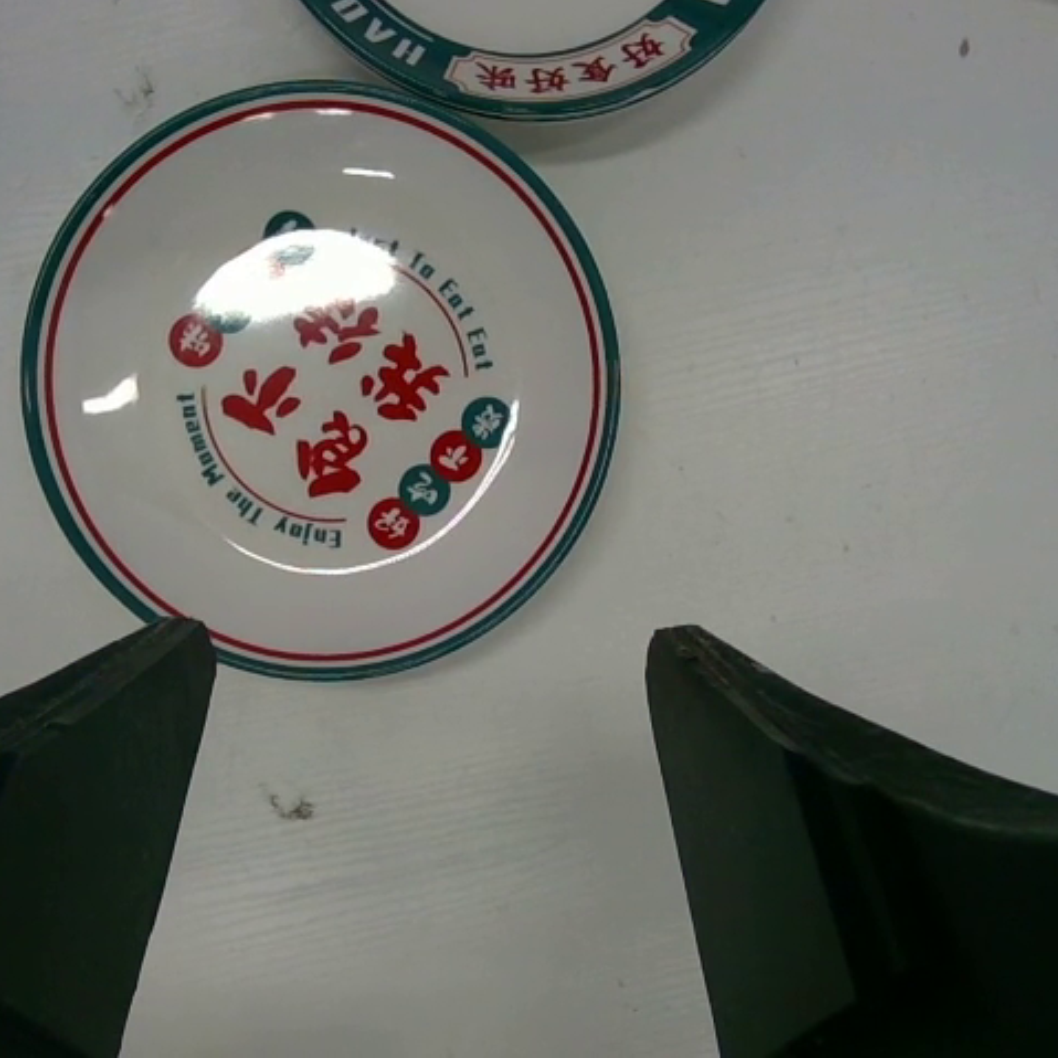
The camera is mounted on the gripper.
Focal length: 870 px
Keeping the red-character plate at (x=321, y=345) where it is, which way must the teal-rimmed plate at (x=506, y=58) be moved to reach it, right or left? left
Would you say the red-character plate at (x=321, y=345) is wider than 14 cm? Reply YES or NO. YES
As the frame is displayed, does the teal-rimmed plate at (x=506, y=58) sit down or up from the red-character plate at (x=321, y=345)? up
